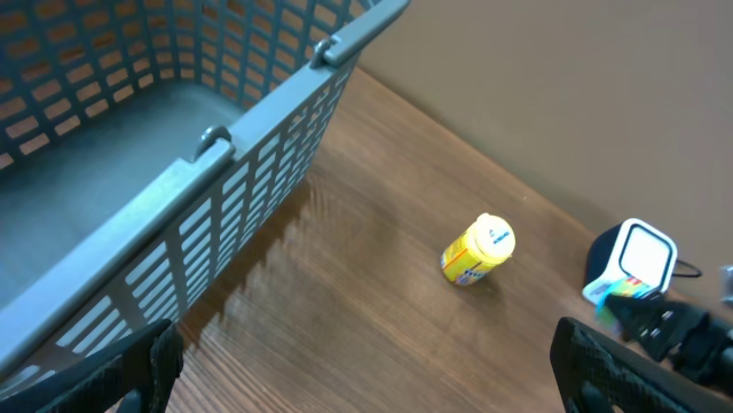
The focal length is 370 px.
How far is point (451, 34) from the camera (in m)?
0.582
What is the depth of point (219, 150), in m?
0.160
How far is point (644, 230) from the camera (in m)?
0.536
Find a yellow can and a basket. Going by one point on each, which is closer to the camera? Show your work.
Yellow can: at (482, 248), depth: about 42.4 cm
Basket: at (168, 95), depth: about 48.3 cm
Comparison: 42.4 < 48.3
Closer: yellow can
